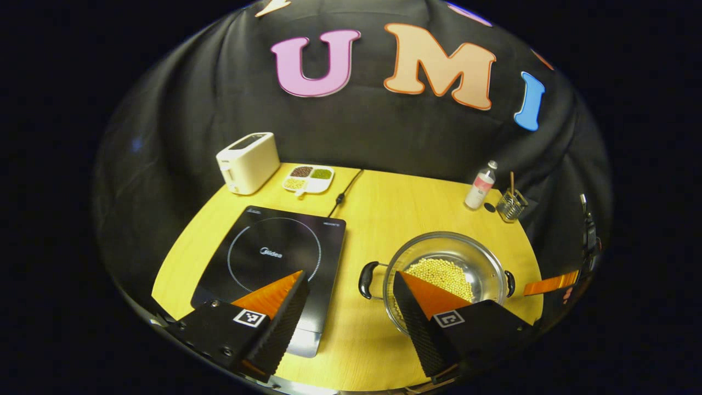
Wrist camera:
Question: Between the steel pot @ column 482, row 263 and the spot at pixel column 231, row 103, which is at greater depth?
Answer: spot at pixel column 231, row 103

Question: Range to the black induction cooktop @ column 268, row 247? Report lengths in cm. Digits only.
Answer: 29.9

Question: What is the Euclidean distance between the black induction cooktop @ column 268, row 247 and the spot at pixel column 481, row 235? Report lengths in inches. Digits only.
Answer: 21.3

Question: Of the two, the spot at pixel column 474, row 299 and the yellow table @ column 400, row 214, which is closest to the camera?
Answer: spot at pixel column 474, row 299

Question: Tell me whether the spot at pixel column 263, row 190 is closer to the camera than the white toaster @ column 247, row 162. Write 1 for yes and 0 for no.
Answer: 0

